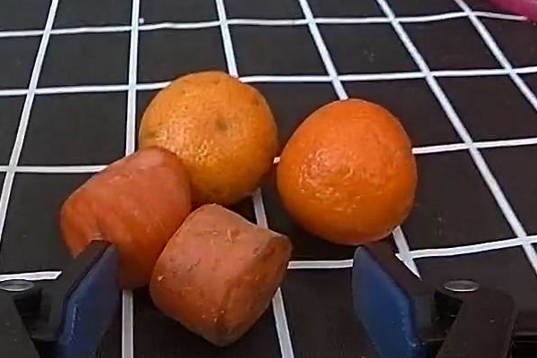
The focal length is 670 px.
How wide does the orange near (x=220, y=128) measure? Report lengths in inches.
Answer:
1.4 inches wide.
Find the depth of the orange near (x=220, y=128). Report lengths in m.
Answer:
The orange near (x=220, y=128) sits about 0.177 meters away.
